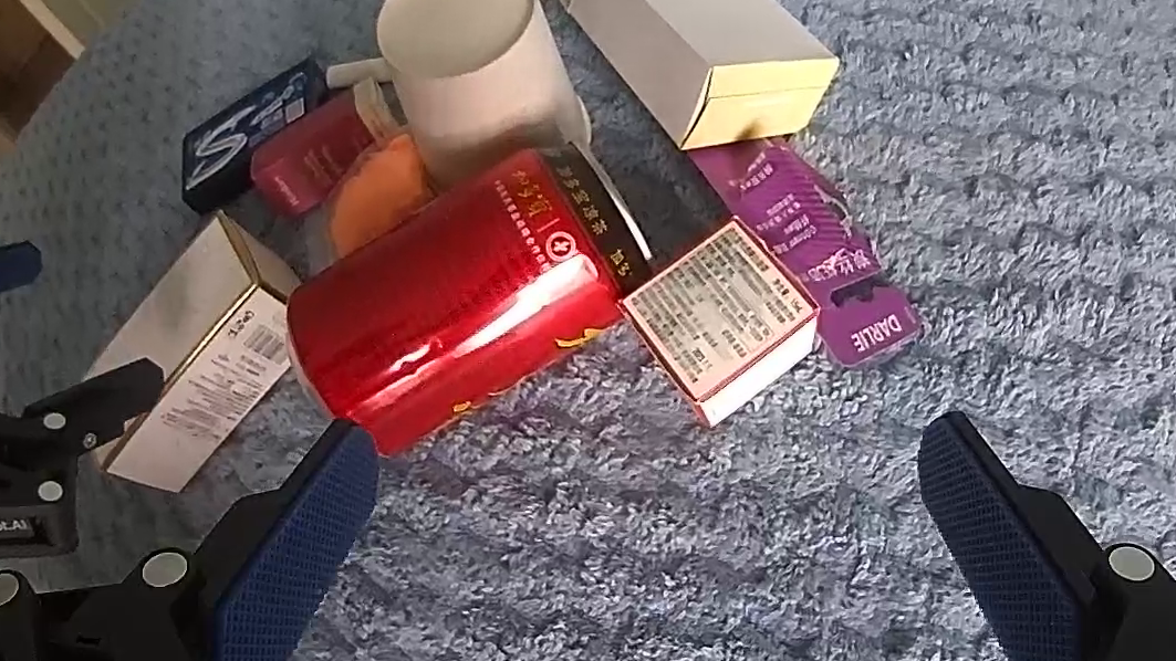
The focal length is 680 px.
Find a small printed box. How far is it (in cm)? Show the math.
Position in the image: (722, 314)
Endpoints: (663, 366), (791, 274)
Apparent span = √((791 − 663)² + (366 − 274)²) = 158 px
Real span ≈ 4.4 cm
Distance = focal length × real span ÷ apparent span = 680 × 4.4 ÷ 158 = 18.9 cm
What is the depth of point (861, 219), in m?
0.243
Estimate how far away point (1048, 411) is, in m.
0.198
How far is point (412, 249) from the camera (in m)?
0.188
